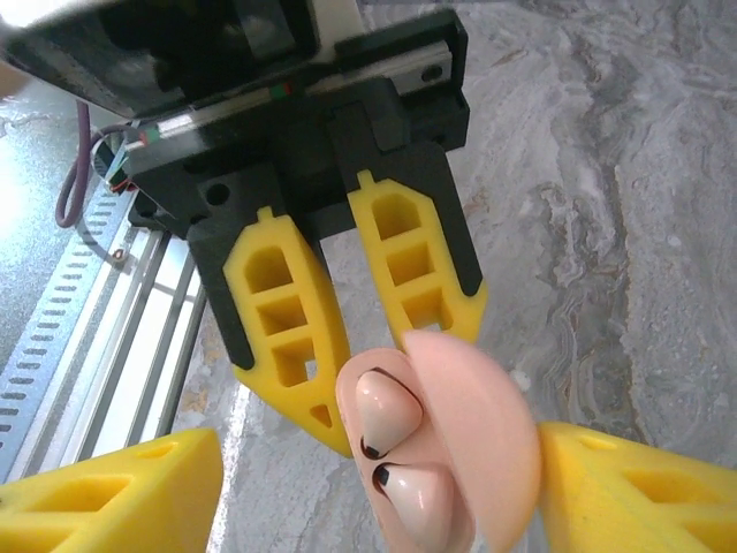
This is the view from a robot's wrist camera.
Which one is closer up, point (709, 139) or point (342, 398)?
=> point (342, 398)
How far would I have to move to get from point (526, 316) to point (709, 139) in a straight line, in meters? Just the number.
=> 0.262
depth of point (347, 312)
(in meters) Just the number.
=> 0.334
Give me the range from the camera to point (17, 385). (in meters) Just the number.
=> 0.317
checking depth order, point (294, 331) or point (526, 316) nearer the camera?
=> point (294, 331)
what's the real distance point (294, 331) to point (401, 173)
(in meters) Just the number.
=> 0.046
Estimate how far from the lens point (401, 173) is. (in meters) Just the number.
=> 0.108
